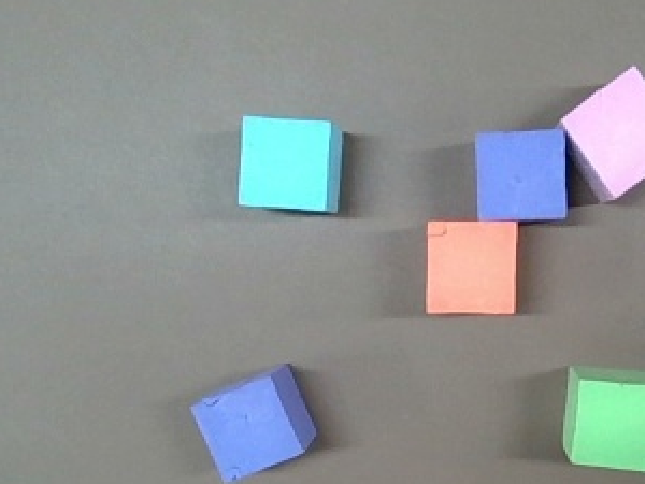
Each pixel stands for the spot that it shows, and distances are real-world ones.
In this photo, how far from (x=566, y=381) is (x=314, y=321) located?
19.5 cm

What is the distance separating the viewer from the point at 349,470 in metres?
0.630

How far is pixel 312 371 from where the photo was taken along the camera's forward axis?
634 millimetres

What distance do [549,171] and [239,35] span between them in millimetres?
249

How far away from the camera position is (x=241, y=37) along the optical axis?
2.100 feet

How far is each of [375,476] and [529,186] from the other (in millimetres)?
251

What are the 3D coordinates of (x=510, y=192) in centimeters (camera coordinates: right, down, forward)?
(12.5, -3.3, 54.9)

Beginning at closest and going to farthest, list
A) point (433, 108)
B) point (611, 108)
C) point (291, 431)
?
point (611, 108), point (291, 431), point (433, 108)

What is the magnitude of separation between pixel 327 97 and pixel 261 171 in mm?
91

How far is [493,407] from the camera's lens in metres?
0.611

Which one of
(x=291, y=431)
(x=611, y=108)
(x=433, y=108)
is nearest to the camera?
(x=611, y=108)

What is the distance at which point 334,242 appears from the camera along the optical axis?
63.0cm

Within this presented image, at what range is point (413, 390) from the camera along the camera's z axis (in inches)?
24.45

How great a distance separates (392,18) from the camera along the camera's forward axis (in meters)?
0.621

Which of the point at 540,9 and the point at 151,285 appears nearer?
the point at 540,9

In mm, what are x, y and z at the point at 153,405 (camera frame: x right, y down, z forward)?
(-128, 126, 655)

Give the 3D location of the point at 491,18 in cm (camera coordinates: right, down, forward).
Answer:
(12.2, -16.0, 60.9)

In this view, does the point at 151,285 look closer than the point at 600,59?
No

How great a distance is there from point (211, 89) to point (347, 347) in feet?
0.698

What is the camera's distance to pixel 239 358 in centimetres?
64.4

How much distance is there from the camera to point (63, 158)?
0.664 metres

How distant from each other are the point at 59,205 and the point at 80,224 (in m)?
0.021

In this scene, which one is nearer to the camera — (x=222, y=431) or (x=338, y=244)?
(x=222, y=431)
